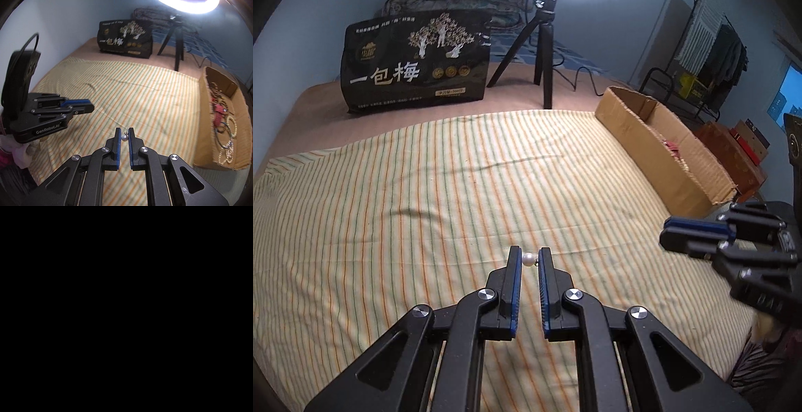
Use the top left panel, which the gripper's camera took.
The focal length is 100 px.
Operator: What's the distance between the open cardboard box at column 204, row 120 and the surface at column 44, row 79?
Robot: 57.9 cm
Operator: Find the distance between the surface at column 198, row 121 and the surface at column 81, row 46.
Robot: 67.0 cm
Operator: What's the depth of the open cardboard box at column 204, row 120 in this frame?
Robot: 14.0 cm
Operator: What is the depth value of the surface at column 81, row 46?
Robot: 48.9 cm
Operator: The surface at column 202, row 96 is how far from the camera?
Robot: 18.2 cm
Operator: How far is the surface at column 101, row 45 from where the picture was taken?
Robot: 36.5 cm
Operator: Which has the larger distance to the camera, the surface at column 198, row 121 or the surface at column 180, row 158?
Robot: The surface at column 198, row 121
Operator: Who is nearer to the camera, the surface at column 159, row 131 or the surface at column 44, row 79?
Robot: The surface at column 159, row 131
